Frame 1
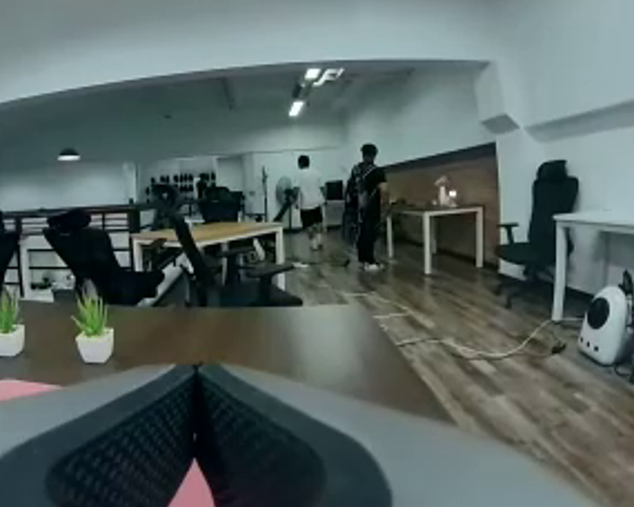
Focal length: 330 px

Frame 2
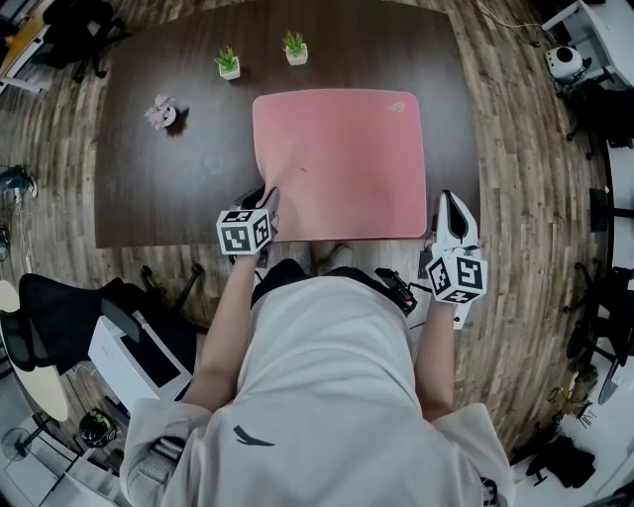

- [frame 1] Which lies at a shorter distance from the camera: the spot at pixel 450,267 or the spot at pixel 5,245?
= spot at pixel 5,245
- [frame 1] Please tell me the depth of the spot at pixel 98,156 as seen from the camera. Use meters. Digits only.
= 3.8
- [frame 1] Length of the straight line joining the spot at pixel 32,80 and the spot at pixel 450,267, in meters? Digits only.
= 4.9
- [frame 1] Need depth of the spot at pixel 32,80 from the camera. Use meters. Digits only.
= 2.0
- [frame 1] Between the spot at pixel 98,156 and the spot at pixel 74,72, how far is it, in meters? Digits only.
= 2.0
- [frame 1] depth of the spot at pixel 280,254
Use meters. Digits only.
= 3.1
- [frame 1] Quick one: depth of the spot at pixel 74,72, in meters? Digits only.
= 2.1
